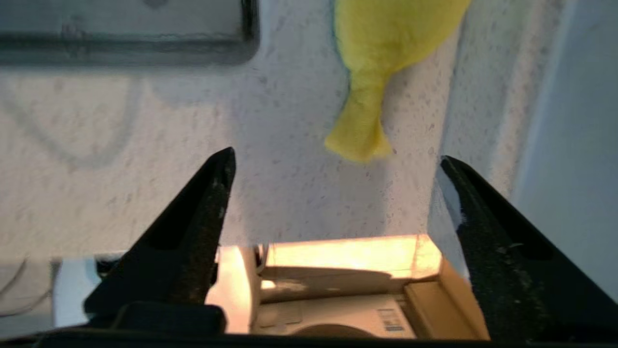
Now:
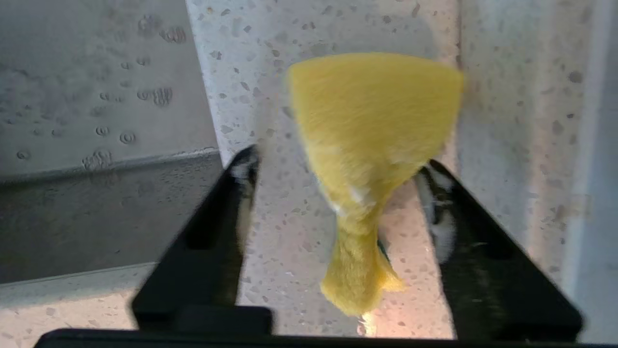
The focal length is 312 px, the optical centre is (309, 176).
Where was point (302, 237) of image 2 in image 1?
[317, 60]
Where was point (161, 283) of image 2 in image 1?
on the gripper
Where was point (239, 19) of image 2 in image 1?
out of view
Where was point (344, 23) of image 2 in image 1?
out of view
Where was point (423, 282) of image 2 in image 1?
[409, 122]
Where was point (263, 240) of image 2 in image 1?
[283, 57]
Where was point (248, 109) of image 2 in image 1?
out of view
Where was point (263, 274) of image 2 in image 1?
[278, 91]
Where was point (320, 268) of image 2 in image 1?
[327, 94]
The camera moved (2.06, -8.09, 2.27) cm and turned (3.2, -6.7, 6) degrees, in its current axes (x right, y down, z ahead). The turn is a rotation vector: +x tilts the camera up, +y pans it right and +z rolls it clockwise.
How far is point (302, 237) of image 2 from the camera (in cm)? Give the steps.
Match in image 1: (317, 60)
Lens distortion: small
Without the rotation = (317, 60) rotated by (-3.2, 6.7, -6) degrees = (342, 77)
Shift in y = 77 - 237 = -160 px
Pixels from centre = 77 - 176 = -99 px
Depth = (focal length · move down - pixels from centre · move ahead) / shift = (312 · (-8.09) - (-99) · 2.27) / (-160) = (-2524.08 - (-224.73)) / (-160) = -2299.35 / (-160) = 14.4 cm
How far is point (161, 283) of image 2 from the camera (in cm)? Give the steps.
Match in image 1: it moves with the camera, so can't triangulate
Estimated depth ≈ 7.0 cm
